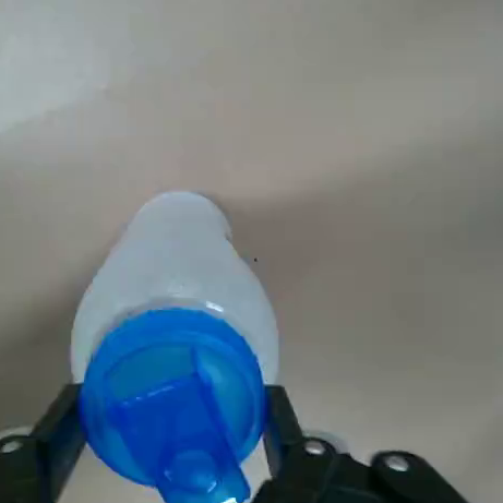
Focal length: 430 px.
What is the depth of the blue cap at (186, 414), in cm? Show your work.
Actual size ≈ 6.1 cm
Opposite edges: (80, 393), (261, 429)
Size in the image = √((261 − 80)² + (429 − 393)²) = 185 px
Distance from the camera = focal length × actual size ÷ size in the image = 430 × 6.1 ÷ 185 = 14.2 cm
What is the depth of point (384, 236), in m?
0.384
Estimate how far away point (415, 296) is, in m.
0.401
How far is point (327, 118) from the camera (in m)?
0.355
